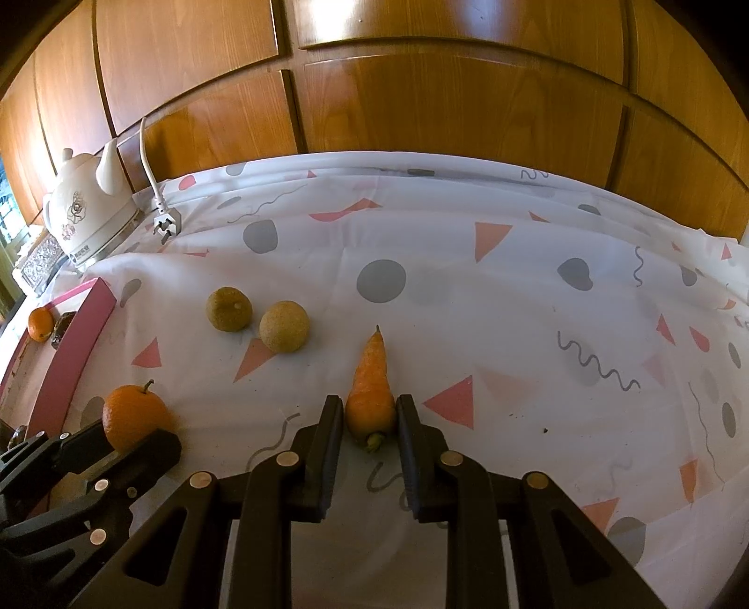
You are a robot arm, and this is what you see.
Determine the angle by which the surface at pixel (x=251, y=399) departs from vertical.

90°

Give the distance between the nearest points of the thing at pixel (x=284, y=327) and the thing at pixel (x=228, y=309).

0.7 inches

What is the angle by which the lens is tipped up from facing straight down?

42°

